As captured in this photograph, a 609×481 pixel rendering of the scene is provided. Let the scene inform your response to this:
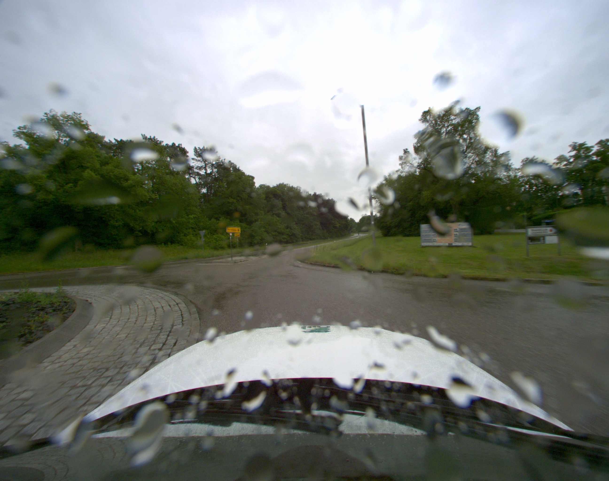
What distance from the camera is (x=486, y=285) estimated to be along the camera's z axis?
6.88m

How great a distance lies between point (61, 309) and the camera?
17.3 feet

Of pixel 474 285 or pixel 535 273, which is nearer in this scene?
pixel 474 285

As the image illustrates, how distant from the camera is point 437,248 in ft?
57.1

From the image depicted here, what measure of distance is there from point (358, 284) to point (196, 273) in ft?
31.2

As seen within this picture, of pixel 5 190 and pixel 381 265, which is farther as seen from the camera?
pixel 5 190

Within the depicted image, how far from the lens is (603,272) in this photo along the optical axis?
851 centimetres

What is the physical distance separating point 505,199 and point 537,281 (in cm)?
3908

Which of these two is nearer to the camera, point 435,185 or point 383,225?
point 435,185

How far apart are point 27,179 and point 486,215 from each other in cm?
5596

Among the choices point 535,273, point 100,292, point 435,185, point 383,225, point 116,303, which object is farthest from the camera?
point 383,225

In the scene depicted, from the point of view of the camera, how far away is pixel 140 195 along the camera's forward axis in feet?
72.7

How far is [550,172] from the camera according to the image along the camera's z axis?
46848 millimetres

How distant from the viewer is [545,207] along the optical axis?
165ft

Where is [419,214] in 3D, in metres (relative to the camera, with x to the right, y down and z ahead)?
(21.83, -4.79, 44.90)

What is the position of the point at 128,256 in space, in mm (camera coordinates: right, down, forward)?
(-17024, 1633, 21497)

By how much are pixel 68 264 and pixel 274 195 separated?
54.9 meters

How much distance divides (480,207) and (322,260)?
37.3 metres

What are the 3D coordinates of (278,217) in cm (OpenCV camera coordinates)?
(-855, -596, 6408)

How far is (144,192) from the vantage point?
73.5 feet

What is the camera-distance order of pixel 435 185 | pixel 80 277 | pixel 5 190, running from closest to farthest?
pixel 80 277 < pixel 5 190 < pixel 435 185

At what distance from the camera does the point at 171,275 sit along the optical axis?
12274 mm

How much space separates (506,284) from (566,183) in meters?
62.8
